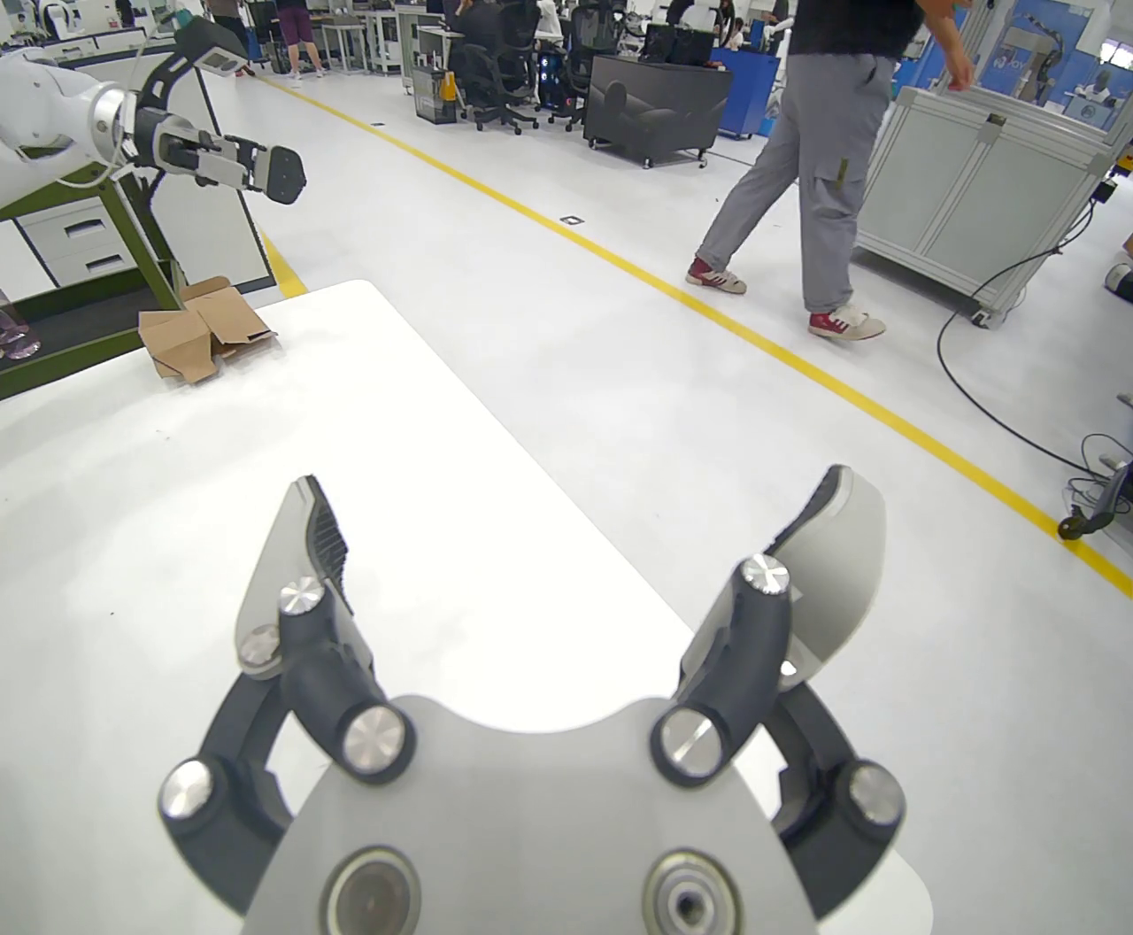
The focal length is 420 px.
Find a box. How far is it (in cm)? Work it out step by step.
Pixel: (218, 322)
Edge pixels: (152, 357), (246, 304)
Size in pixels = sqrt((246 - 152)^2 + (357 - 304)^2) = 108 px
Real size ≈ 14.1 cm
Distance = focal length * real size / size in pixels = 420 * 14.1 / 108 = 54.8 cm
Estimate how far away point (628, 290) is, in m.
1.988
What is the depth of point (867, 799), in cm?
5.8
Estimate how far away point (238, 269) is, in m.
1.354
